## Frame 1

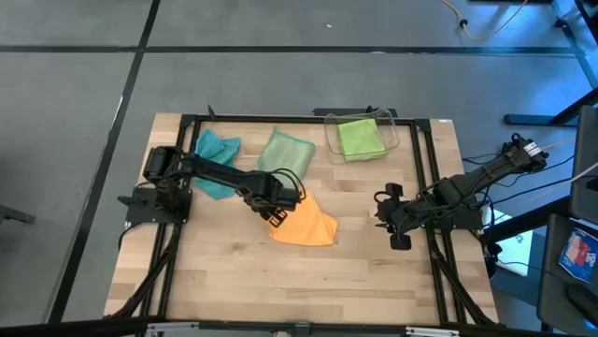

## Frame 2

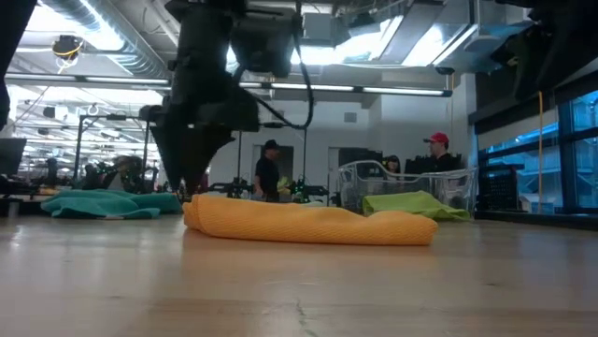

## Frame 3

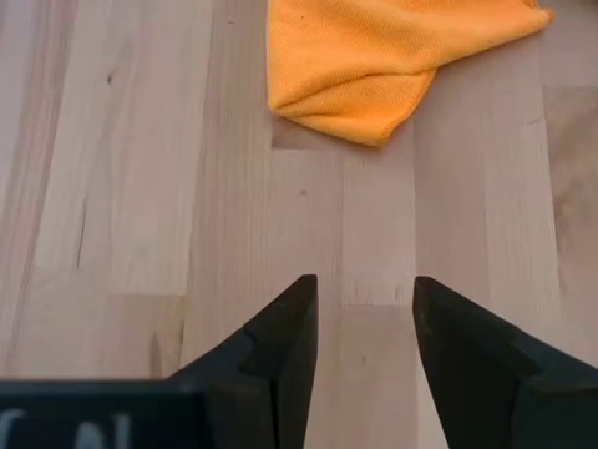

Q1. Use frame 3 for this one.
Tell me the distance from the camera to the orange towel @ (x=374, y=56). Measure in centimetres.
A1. 27.0cm

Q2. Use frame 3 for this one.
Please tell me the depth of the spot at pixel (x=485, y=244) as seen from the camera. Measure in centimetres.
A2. 25.1cm

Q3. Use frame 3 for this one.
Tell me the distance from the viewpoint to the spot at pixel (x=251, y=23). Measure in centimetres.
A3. 28.9cm

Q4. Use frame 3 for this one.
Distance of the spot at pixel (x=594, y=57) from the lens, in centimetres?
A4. 27.3cm

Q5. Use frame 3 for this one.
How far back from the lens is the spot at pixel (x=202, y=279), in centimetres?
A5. 25.6cm

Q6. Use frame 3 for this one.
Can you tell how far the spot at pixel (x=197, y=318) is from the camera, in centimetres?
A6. 25.2cm

